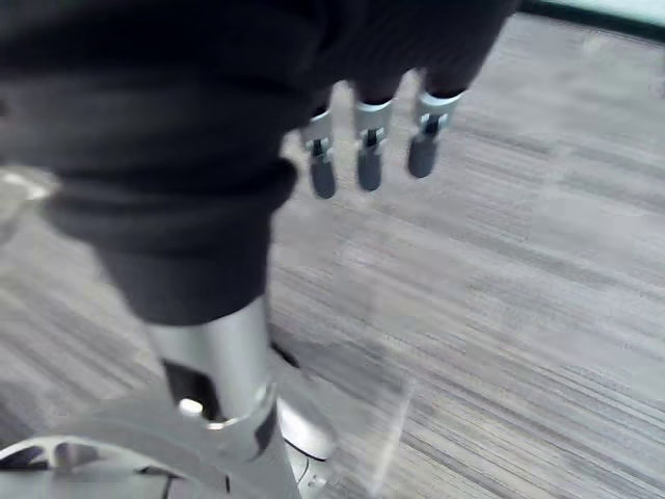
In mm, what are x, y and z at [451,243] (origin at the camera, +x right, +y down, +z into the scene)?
(261, -42, 637)

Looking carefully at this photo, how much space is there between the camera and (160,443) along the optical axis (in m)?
0.136

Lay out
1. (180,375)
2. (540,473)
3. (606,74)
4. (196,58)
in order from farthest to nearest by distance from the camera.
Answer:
(606,74) > (540,473) > (180,375) > (196,58)

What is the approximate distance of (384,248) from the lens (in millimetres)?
659

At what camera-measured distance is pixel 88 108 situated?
7.2cm

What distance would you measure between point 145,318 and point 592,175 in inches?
32.17

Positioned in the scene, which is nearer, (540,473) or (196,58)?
(196,58)

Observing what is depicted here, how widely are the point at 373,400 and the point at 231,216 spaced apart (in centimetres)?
56.9

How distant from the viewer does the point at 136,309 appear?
8.5 cm

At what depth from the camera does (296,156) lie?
0.740m

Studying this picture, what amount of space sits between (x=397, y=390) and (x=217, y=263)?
56.2 cm

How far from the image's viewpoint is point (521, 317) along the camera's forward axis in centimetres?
57.3

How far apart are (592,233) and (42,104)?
771 millimetres

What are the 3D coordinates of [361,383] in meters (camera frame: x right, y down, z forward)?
(0.079, 0.210, 0.584)

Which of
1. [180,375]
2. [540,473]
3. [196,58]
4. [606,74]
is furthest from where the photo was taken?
[606,74]

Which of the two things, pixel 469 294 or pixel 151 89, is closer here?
pixel 151 89

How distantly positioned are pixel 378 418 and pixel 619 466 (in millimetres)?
360

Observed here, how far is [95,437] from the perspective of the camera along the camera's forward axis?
0.617 ft

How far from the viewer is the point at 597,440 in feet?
1.640

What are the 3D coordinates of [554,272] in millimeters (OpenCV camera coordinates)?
(423, 14, 587)

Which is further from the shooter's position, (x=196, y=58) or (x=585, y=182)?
(x=585, y=182)

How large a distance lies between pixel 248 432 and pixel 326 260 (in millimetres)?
568

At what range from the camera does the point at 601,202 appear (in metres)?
0.614
